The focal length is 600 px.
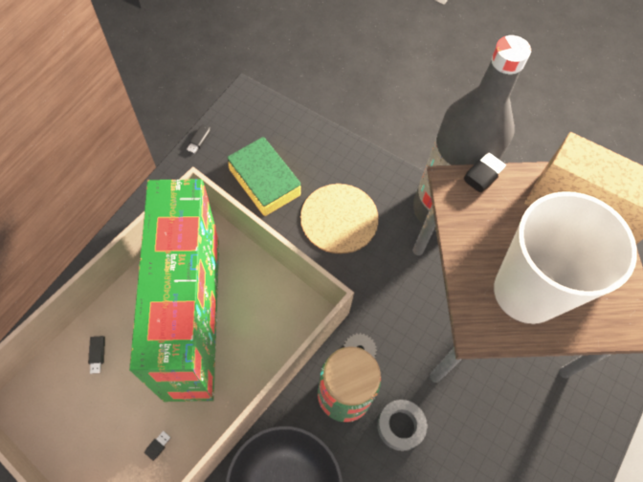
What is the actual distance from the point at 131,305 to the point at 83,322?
0.06 m

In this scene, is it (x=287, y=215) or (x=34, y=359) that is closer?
(x=34, y=359)

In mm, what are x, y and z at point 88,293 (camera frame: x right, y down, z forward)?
(-287, 64, 722)

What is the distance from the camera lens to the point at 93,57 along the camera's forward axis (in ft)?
3.61

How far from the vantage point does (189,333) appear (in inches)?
22.32

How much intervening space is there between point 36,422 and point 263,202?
0.38 metres

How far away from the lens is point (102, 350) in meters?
0.71

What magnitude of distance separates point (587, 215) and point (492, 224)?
0.11 metres

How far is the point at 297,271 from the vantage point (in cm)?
75.5

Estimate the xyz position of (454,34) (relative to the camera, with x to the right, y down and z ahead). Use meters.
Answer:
(0.428, -0.665, 1.957)

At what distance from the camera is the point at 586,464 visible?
691 millimetres

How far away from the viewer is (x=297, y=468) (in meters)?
0.67

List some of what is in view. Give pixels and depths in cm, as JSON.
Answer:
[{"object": "USB stick", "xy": [157, 446], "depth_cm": 66.8}, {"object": "plug", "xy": [483, 173], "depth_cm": 62.6}, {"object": "sponge", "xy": [264, 176], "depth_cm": 80.1}]

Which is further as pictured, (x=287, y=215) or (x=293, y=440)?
(x=287, y=215)

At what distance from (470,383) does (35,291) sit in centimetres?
102.1

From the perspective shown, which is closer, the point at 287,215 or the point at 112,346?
the point at 112,346

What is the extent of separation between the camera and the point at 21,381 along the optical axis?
0.70 meters

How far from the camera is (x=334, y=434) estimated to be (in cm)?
69.2
